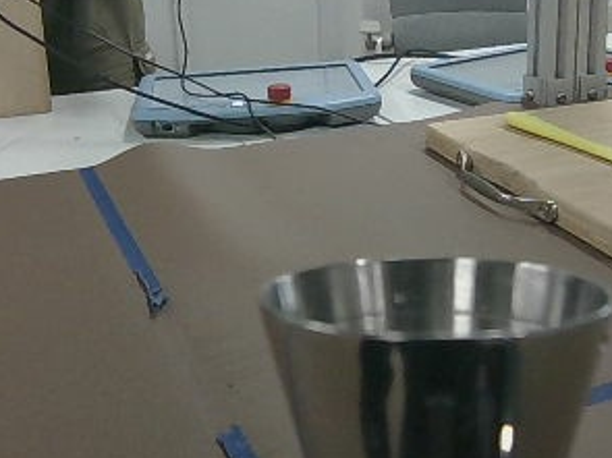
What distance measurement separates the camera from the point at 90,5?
1578mm

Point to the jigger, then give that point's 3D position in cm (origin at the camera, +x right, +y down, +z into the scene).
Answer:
[438, 427], at (2.4, 3.6, 17.9)

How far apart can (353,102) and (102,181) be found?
0.53 m

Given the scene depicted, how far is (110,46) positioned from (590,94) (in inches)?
38.72

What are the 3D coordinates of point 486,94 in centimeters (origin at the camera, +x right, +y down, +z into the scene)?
(22.3, -16.6, 117.2)

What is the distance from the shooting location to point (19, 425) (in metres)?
0.39

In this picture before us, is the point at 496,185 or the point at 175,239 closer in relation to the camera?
the point at 175,239

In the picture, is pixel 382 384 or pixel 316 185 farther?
pixel 316 185

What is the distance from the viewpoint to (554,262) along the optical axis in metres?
0.51

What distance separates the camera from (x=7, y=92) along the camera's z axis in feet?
4.06

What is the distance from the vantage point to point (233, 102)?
44.62 inches

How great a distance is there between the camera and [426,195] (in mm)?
614

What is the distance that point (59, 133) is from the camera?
1.17 m

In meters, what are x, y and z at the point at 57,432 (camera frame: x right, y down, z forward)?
(-0.095, 0.078, 0.386)

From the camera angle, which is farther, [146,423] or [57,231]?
[57,231]

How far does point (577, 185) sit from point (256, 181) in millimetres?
215

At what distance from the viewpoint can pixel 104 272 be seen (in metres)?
0.53

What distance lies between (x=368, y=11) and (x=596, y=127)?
2201 mm
